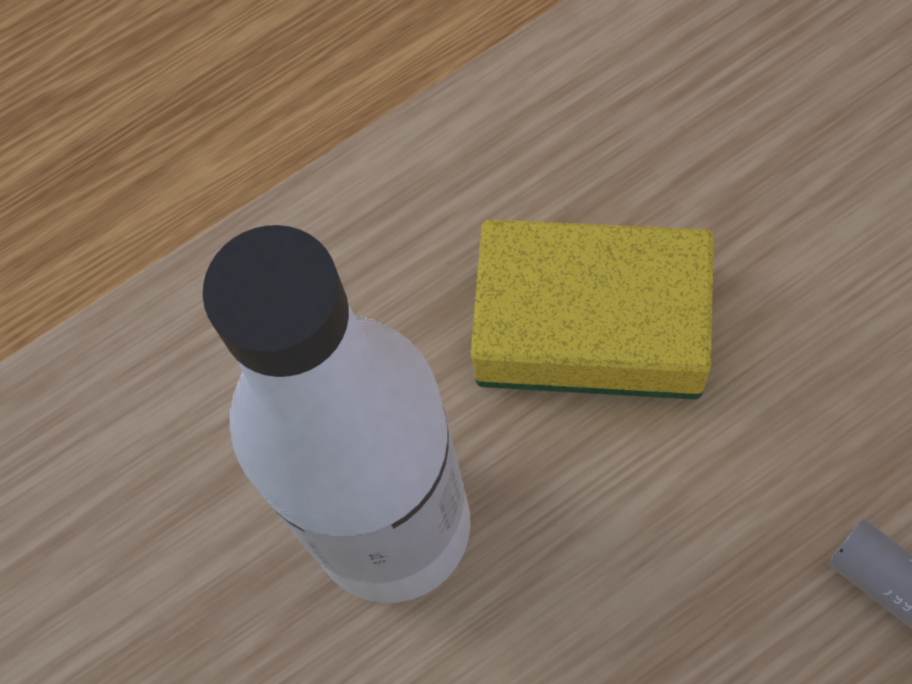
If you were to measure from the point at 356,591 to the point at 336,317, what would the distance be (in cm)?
21.4

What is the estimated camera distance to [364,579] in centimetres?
46.5

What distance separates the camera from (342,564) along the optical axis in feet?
1.458

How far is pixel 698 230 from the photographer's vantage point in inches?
20.27

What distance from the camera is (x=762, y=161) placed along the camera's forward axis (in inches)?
22.05

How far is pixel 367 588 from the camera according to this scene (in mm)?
483

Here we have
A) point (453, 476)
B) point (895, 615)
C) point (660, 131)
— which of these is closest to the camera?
point (453, 476)

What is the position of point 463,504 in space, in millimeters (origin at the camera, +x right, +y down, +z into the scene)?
(2, 56, 479)

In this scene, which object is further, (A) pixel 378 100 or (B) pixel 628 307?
(A) pixel 378 100

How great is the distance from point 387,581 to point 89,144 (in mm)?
907

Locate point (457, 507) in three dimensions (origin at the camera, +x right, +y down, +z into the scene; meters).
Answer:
(0.001, 0.055, 0.463)

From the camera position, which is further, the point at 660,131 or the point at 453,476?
the point at 660,131

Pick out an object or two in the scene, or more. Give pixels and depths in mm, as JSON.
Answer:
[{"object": "bottle", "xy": [337, 419], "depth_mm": 347}]

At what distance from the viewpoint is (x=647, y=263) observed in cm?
51.1

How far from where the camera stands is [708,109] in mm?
570

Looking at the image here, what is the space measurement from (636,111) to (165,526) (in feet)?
0.827

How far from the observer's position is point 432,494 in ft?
1.348

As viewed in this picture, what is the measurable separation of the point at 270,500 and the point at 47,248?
92.5 centimetres
